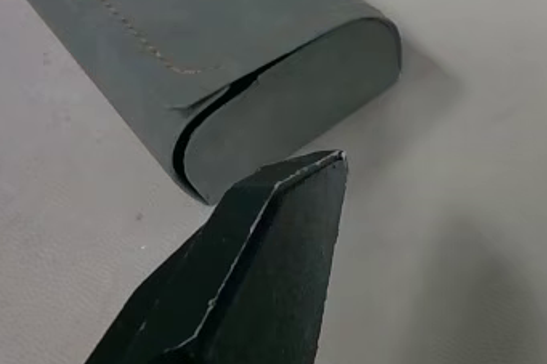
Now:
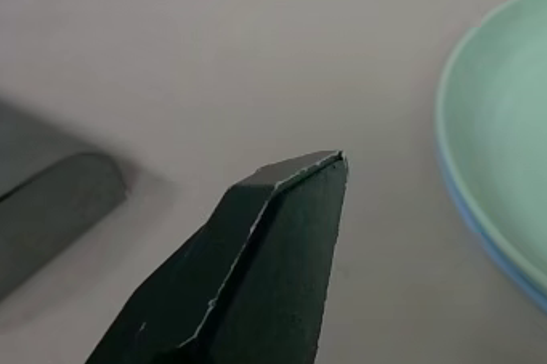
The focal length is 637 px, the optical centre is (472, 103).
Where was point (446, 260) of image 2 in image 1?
out of view
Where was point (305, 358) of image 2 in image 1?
on the gripper
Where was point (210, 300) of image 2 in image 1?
on the gripper
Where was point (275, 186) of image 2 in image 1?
on the gripper
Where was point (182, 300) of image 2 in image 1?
on the gripper
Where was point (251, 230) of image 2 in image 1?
on the gripper
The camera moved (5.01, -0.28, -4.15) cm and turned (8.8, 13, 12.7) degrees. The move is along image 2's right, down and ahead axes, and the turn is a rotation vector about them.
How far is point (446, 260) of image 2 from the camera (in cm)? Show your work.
Match in image 1: out of view, so can't triangulate
Depth by eye ~ 17.6 cm
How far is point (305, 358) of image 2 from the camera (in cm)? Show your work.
Match in image 1: it moves with the camera, so can't triangulate
Depth by eye ~ 8.3 cm
